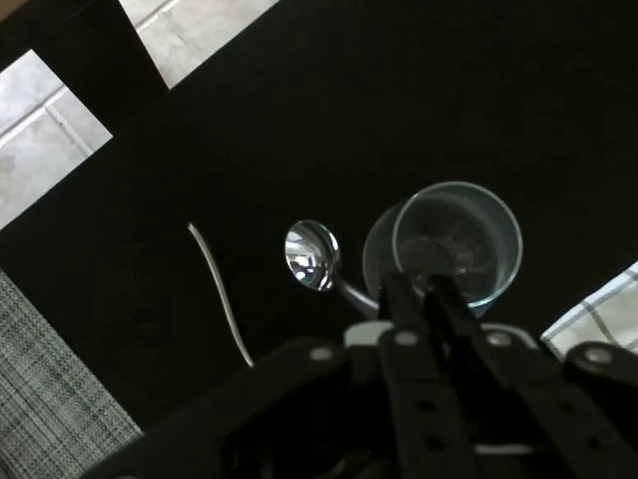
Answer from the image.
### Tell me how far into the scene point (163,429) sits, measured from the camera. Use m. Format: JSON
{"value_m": 0.097}

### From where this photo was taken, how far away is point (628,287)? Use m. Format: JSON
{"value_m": 0.420}

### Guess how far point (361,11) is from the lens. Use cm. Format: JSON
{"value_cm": 47.1}

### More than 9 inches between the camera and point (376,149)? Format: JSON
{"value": true}

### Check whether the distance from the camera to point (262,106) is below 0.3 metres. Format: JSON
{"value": false}

